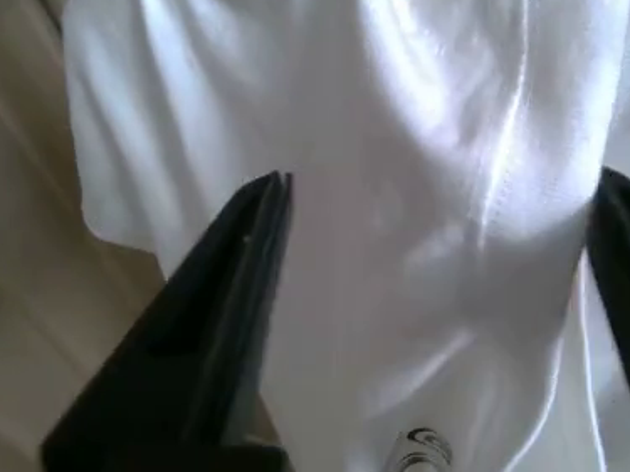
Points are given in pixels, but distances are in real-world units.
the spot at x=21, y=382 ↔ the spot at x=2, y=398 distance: 4 cm
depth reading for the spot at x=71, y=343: 89 cm
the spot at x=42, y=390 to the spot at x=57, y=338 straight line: 12 cm
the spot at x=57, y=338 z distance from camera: 88 cm
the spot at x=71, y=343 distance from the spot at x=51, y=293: 11 cm
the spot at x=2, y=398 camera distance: 91 cm
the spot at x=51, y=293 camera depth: 82 cm
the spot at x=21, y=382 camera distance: 90 cm
